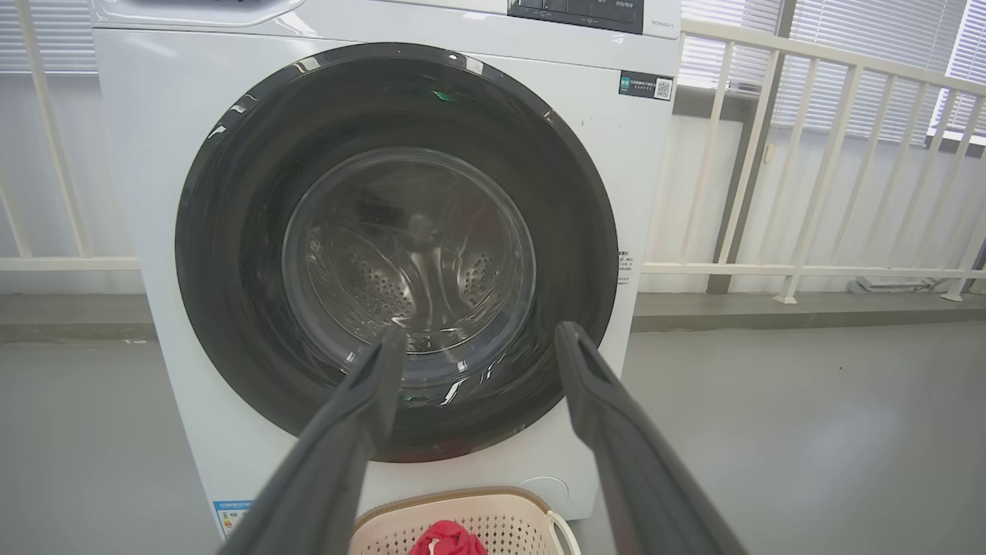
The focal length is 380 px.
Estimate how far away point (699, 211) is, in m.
1.673
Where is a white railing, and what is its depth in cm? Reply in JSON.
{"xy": [730, 35], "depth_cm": 132.1}
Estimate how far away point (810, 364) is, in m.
1.308
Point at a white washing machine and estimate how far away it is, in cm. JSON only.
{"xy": [388, 155], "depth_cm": 41.2}
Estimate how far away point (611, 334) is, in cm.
53.0
